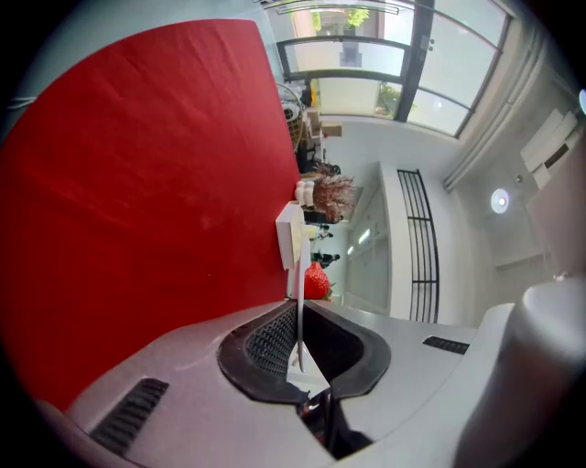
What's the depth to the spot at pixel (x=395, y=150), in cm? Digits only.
282.3
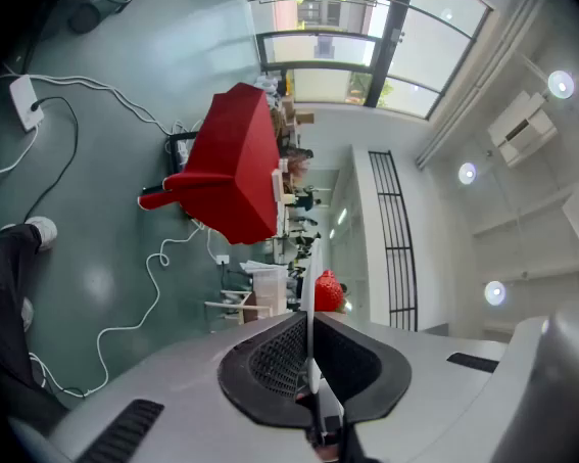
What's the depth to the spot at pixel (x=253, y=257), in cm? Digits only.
281.9
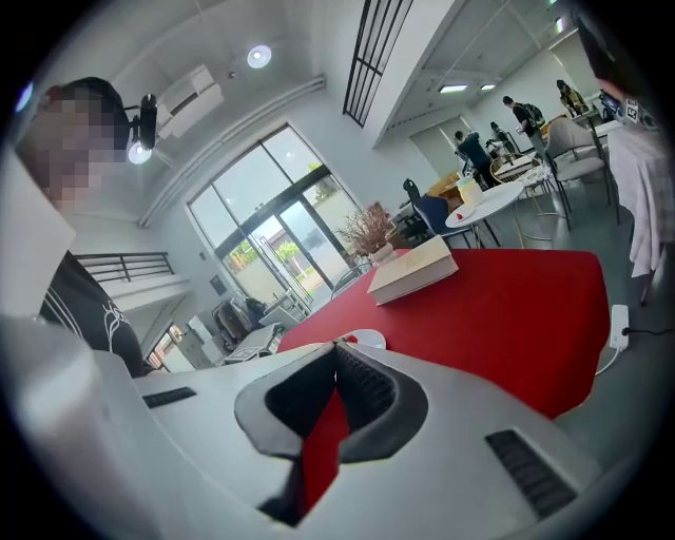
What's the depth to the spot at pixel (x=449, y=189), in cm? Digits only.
300.1
